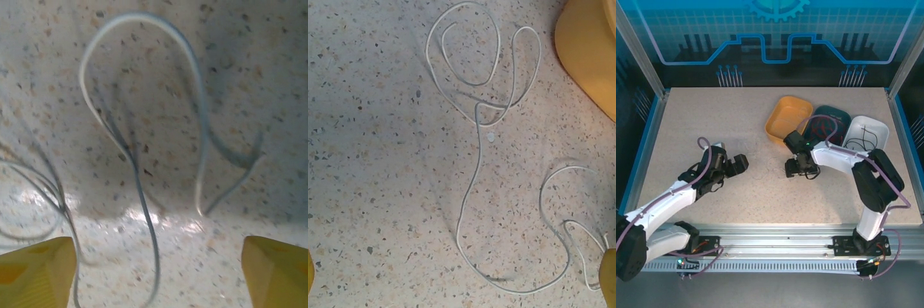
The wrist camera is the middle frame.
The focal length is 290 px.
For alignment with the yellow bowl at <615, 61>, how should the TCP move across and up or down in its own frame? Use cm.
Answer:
Before approaching the yellow bowl at <615, 61>, the arm must first move 12.3 cm to the right and 3.7 cm up.
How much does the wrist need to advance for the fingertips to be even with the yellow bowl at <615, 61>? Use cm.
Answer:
Depth-wise, along the approach, the yellow bowl at <615, 61> lies in front of the fingers by 16.7 cm.
